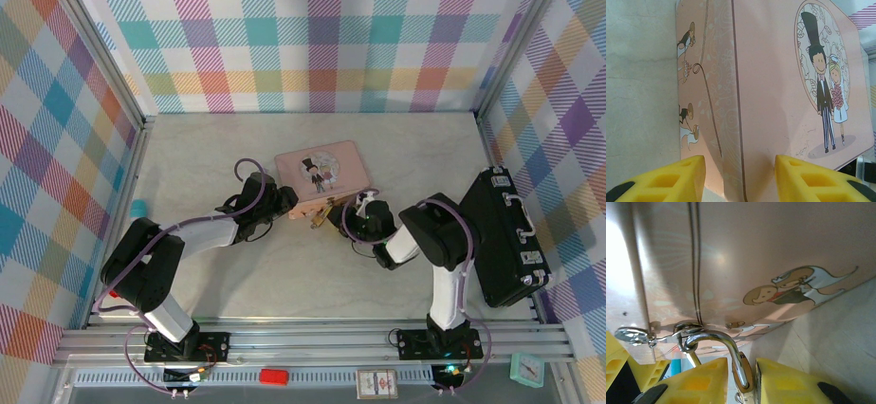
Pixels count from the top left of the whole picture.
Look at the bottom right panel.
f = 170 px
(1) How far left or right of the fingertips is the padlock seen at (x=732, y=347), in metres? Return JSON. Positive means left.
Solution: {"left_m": 0.005}
